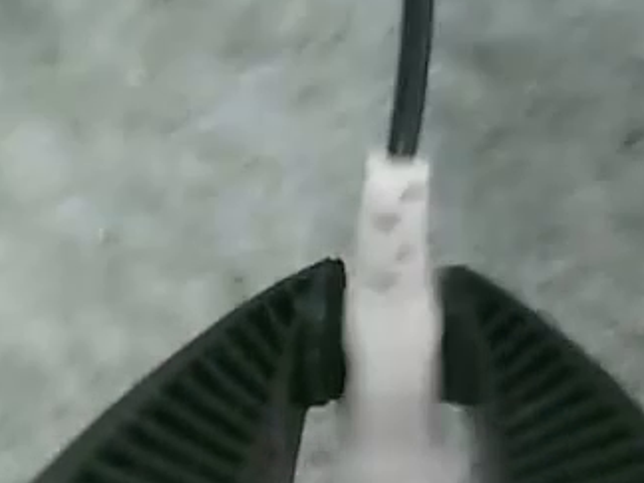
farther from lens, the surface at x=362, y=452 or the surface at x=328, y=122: The surface at x=328, y=122.
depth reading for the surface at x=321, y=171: 6 in.
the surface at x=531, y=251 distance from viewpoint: 6 in.
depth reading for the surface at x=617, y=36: 6 in.
